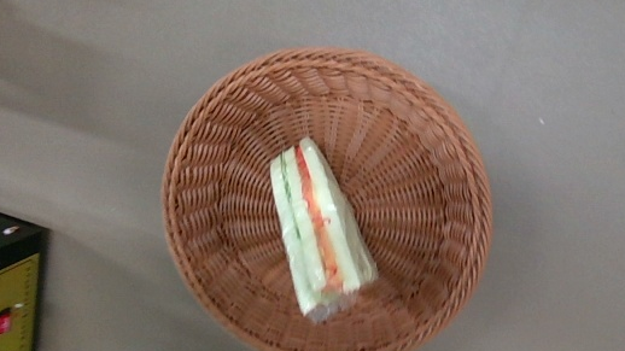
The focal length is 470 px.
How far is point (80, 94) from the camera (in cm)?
45.1
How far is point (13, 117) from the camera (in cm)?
46.4
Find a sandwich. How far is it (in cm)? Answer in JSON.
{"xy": [321, 234], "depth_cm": 37.0}
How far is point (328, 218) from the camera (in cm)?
37.4
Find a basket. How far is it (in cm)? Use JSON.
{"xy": [216, 163], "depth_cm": 43.9}
